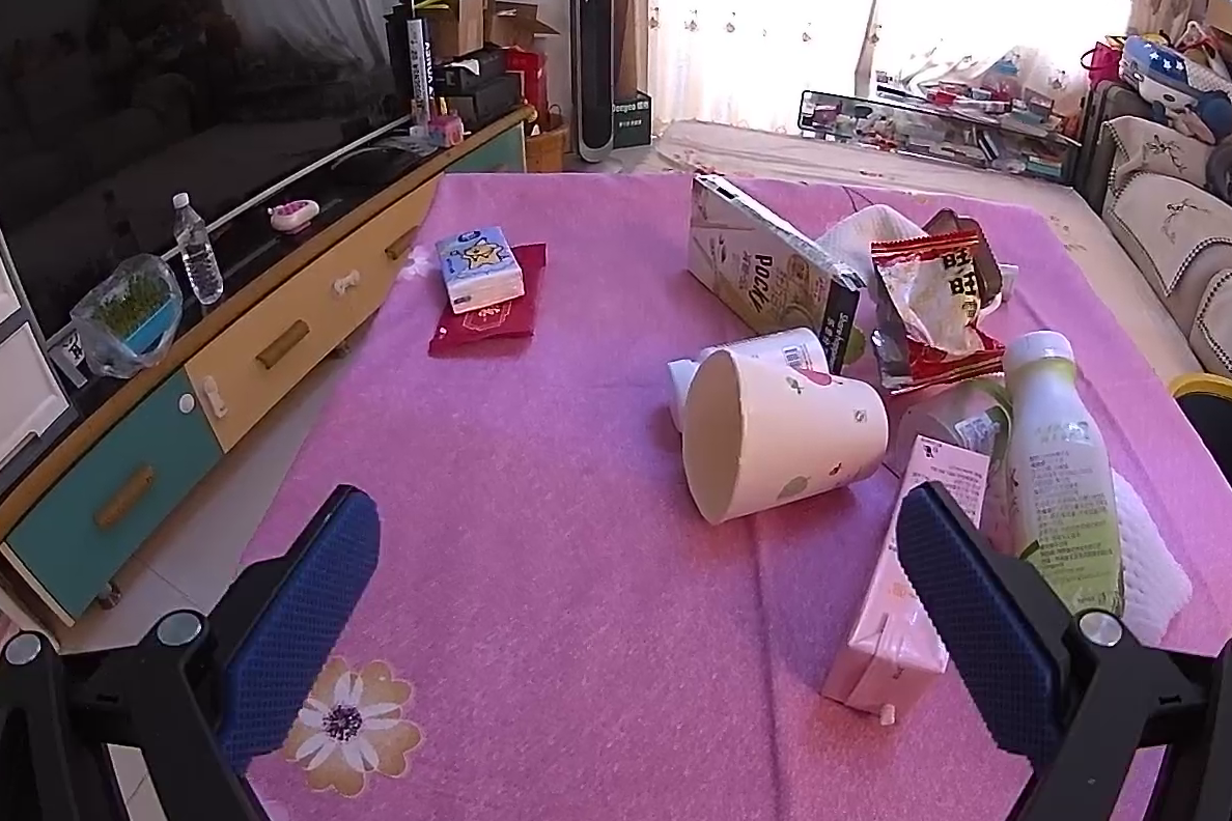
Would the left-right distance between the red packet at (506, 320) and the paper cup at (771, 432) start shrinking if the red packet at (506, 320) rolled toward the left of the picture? no
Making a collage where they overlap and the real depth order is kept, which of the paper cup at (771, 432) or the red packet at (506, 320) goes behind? the red packet
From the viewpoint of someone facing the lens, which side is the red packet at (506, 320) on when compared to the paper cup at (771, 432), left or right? right
